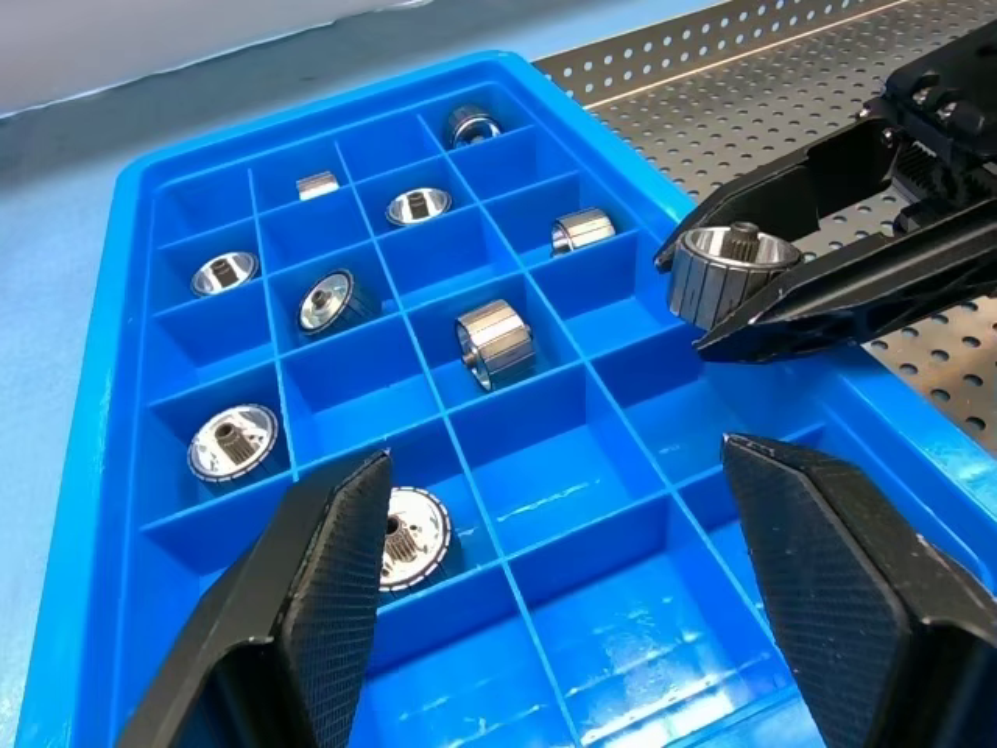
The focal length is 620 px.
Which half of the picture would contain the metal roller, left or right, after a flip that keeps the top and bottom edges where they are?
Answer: left
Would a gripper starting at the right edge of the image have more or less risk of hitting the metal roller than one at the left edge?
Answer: more
